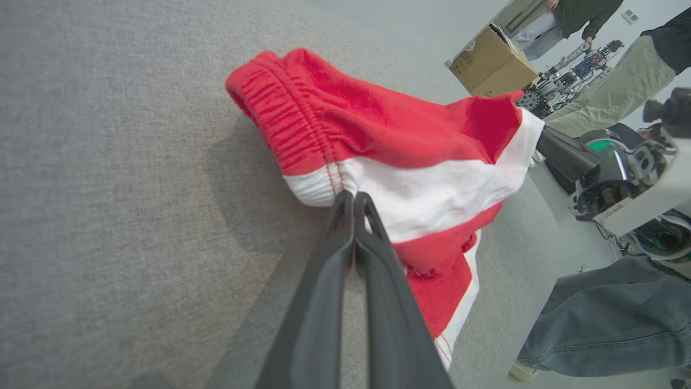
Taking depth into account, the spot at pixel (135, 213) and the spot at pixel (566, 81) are 319cm apart.
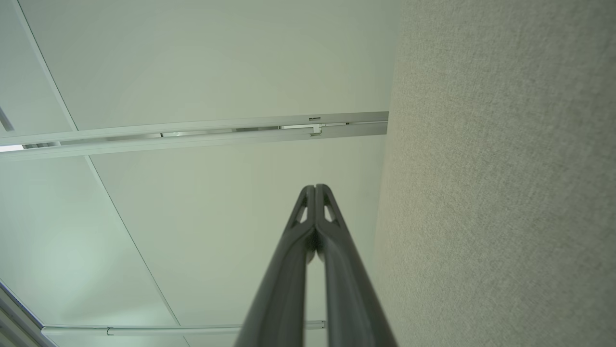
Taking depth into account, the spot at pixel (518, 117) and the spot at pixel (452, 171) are 7cm apart.
